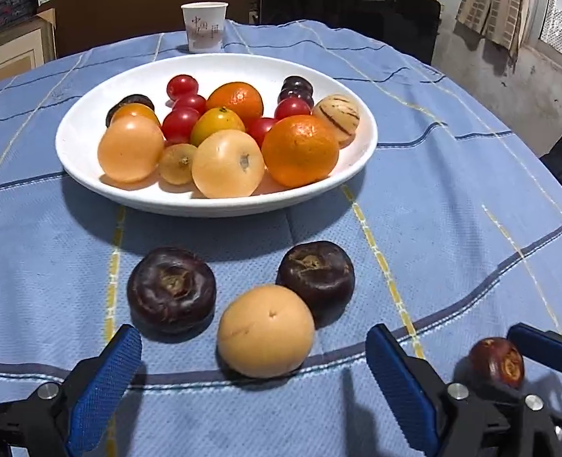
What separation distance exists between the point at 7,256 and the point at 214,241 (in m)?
0.147

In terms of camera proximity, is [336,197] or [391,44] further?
[391,44]

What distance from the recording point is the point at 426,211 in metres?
0.216

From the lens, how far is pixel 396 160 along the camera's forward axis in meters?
0.257

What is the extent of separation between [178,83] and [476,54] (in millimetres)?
1649

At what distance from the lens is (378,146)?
0.268 meters

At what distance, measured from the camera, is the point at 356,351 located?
0.458ft

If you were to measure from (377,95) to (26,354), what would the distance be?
1.417 ft

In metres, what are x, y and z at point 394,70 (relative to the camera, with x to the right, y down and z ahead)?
(0.191, -0.261, 0.430)

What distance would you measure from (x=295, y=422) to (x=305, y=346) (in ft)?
0.123

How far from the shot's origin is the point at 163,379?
0.118 meters

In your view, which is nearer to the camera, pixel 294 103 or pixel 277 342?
pixel 277 342

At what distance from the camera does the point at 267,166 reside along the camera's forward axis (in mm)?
178

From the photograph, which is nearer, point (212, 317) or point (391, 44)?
point (212, 317)

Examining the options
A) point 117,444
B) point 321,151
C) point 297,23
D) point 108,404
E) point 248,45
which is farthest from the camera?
point 297,23

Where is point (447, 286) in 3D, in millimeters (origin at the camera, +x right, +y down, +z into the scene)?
(107, 35, 172)

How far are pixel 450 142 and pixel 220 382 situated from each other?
0.968ft

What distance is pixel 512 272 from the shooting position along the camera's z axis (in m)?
0.187

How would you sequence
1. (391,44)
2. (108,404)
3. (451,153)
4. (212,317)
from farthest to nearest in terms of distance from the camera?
(391,44), (451,153), (212,317), (108,404)

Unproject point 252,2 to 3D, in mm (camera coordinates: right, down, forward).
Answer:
(-95, -968, 1033)

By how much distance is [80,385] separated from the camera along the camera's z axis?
65 mm

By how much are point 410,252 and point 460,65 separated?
169.6 centimetres

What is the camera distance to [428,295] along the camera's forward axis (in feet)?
0.547
